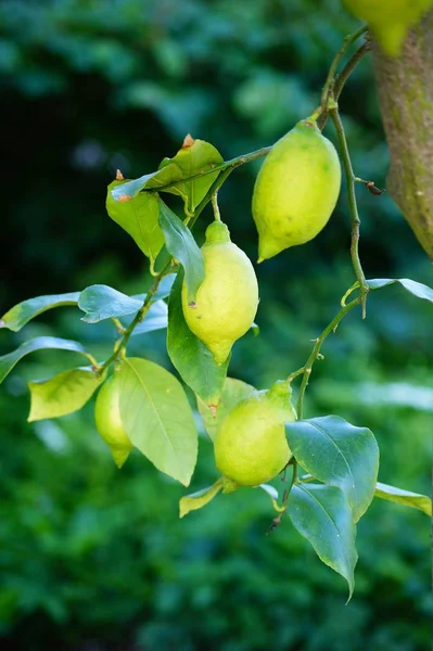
Can you tell whether the lemon at 223,294 is broader than 10 cm?
A: Yes
B: No
Answer: B
Exceeds 9 cm in width: the sunlit leaf at 158,418?
A: Yes
B: No
Answer: B
Determine the length of the sunlit leaf at 158,418.
A: 21.2 cm
B: 9.7 cm
C: 4.4 cm
Answer: B
How far should the jaws open to grab the thin twig at 351,206?
Answer: 0.6 cm
What is the distance between the camera and the lemon at 223,294?
A: 44.2 cm
B: 24.6 cm
C: 79.3 cm
D: 13.7 cm
Answer: C
the depth at the green leaf at 192,353?
A: 84.3 cm
B: 57.2 cm
Answer: A
